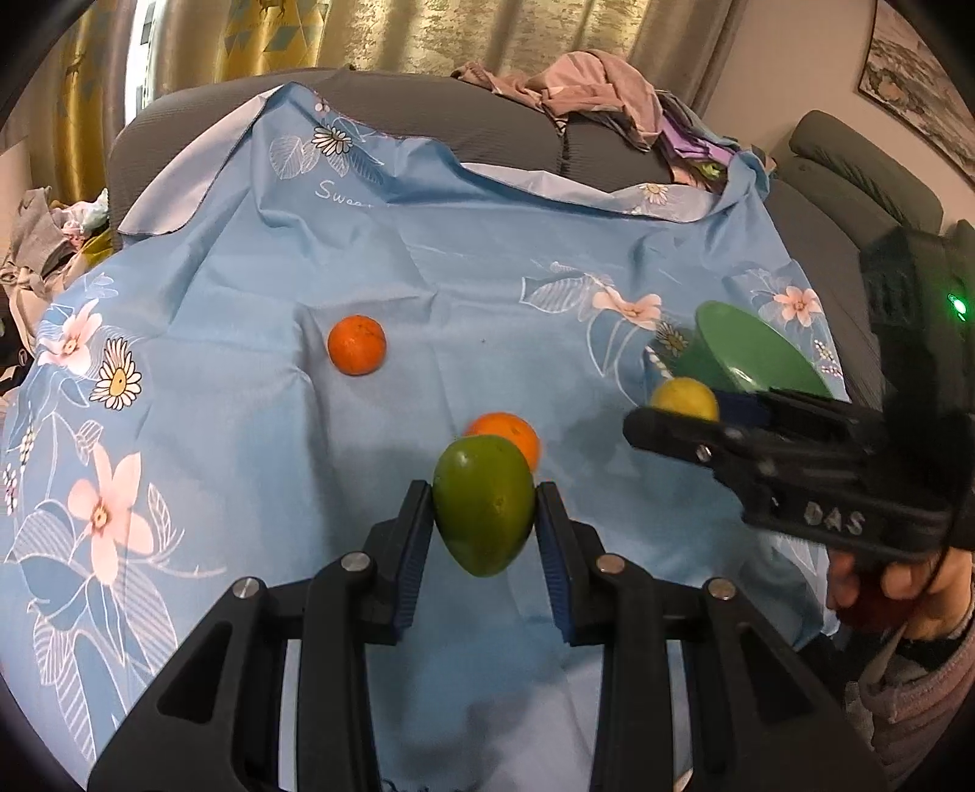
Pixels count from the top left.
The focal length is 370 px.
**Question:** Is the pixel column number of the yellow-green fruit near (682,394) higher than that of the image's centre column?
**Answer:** yes

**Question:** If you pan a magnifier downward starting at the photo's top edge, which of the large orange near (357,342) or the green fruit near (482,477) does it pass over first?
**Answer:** the large orange

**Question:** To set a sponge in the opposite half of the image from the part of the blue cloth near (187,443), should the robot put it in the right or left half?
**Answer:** right

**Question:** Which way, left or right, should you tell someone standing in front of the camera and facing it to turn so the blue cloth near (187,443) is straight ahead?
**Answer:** right

